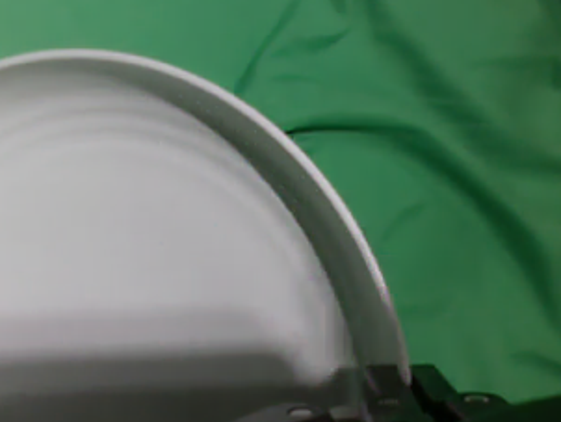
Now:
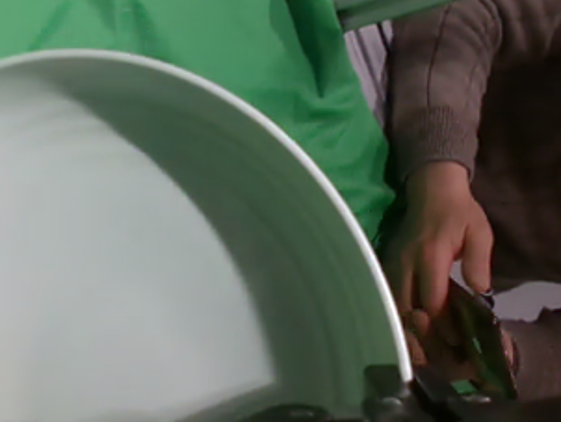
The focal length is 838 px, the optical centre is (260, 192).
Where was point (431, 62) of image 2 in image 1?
out of view
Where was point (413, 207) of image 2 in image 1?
out of view
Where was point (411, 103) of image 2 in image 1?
out of view
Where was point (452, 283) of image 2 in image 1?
out of view
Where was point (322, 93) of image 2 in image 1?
out of view
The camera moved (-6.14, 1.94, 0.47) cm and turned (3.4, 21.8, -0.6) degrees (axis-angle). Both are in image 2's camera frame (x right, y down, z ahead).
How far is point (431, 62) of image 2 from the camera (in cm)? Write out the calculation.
Same point in image 1: out of view, so can't triangulate
Depth ≈ 82.4 cm
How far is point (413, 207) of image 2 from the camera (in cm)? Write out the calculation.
Same point in image 1: out of view, so can't triangulate
Depth ≈ 77.2 cm
